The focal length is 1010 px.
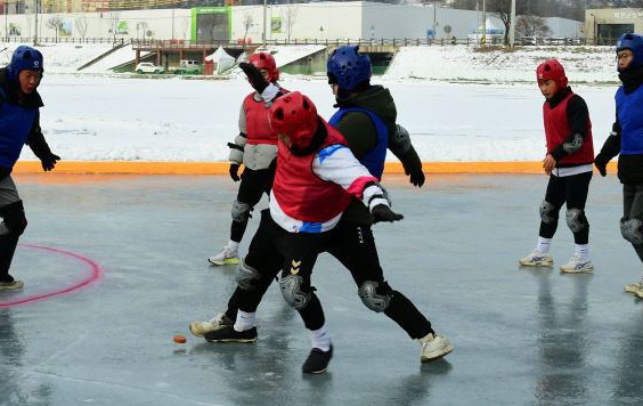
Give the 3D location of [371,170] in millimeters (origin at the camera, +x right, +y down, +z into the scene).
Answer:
(276, -181, 5639)

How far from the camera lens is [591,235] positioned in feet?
33.9

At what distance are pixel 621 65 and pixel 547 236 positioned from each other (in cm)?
174

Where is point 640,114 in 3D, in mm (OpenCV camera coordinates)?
(2318, -643, 7393)

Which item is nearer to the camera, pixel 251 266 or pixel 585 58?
pixel 251 266

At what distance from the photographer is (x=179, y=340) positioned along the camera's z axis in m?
5.81

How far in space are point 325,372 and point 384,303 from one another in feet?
1.57

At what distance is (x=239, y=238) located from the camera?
8.40m

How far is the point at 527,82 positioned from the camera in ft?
199

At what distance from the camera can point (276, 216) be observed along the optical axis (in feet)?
17.2

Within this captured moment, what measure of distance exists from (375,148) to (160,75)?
6574cm

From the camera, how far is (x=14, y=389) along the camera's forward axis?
481 centimetres

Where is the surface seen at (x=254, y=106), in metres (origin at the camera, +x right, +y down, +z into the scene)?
(-0.53, -0.76, 7.97)

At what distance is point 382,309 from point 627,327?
195cm

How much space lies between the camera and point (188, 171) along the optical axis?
15.8 metres

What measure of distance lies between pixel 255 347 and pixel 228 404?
3.70 feet

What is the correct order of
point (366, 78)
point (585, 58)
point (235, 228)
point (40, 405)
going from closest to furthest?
point (40, 405) < point (366, 78) < point (235, 228) < point (585, 58)

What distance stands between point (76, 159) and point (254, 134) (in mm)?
8757

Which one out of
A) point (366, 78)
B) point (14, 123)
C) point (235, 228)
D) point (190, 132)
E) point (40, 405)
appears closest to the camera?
point (40, 405)

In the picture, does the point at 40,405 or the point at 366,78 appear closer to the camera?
the point at 40,405

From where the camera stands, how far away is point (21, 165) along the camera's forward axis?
601 inches

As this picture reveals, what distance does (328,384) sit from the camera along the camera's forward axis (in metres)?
5.02

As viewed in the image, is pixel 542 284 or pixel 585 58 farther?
pixel 585 58
